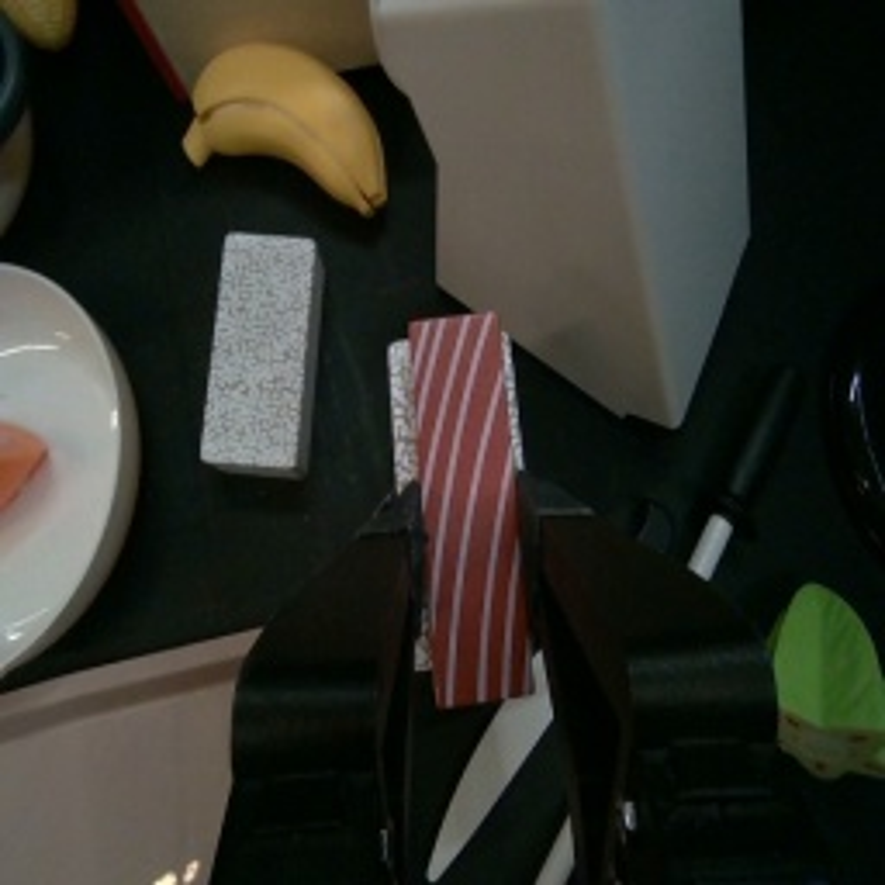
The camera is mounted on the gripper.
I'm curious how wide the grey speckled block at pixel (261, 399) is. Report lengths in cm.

3.4 cm or so.

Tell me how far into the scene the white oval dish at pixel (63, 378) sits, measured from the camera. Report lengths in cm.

It's roughly 19.1 cm from the lens.

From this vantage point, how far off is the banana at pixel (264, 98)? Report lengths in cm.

The camera is 19.4 cm from the banana at pixel (264, 98).

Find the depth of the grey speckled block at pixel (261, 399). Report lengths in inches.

7.2 in from the camera.

